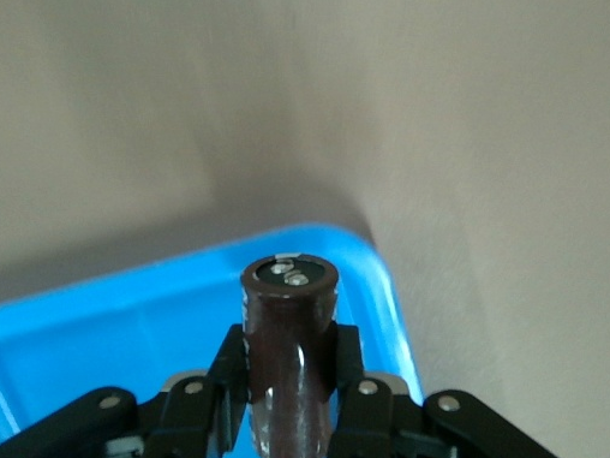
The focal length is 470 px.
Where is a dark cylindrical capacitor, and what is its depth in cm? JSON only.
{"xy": [289, 289], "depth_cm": 13.0}
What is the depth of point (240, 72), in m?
0.218
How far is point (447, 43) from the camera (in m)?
0.212
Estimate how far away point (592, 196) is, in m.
0.225
